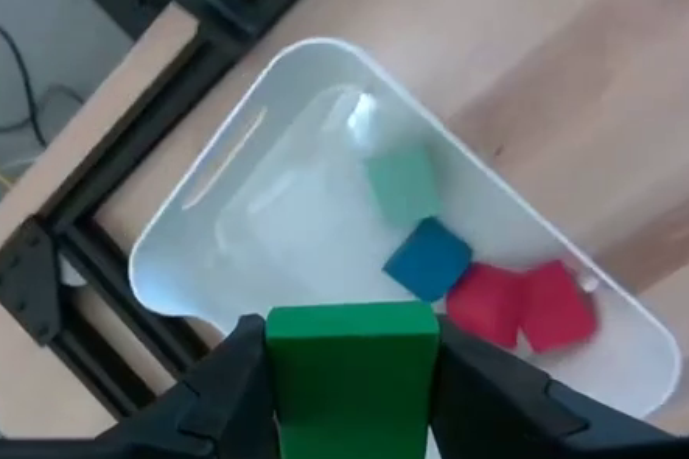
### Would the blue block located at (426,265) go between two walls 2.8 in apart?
Yes

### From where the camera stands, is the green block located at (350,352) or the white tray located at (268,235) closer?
Closer: the green block

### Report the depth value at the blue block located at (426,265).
Approximately 25.5 cm.

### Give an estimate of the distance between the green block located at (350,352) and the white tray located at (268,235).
My estimate is 20.4 cm.

